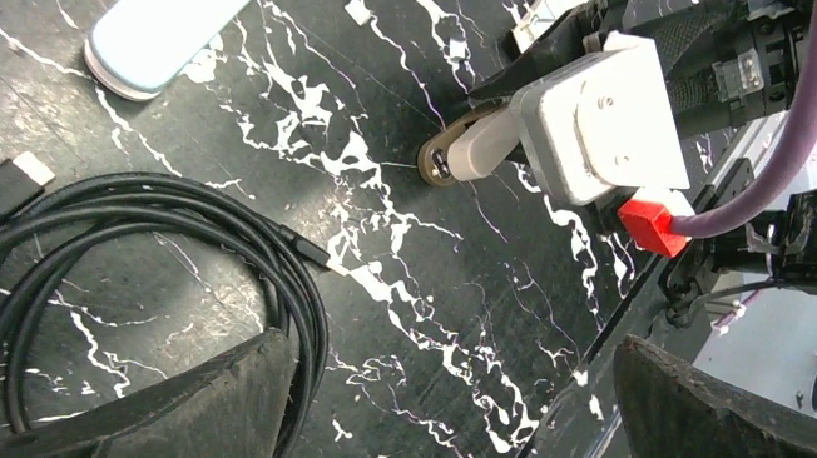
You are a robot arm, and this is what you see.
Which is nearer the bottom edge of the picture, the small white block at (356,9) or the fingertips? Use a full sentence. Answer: The fingertips are closer to the bottom edge than the small white block at (356,9).
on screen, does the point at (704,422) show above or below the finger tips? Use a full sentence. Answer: The point at (704,422) appears below the finger tips in the image.
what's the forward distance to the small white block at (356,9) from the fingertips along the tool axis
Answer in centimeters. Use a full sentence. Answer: In the pointing direction, the distance still to close between the jaws and the small white block at (356,9) is 20.4 cm.
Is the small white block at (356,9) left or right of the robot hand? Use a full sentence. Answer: The lateral correction needed for the small white block at (356,9) is to the left.
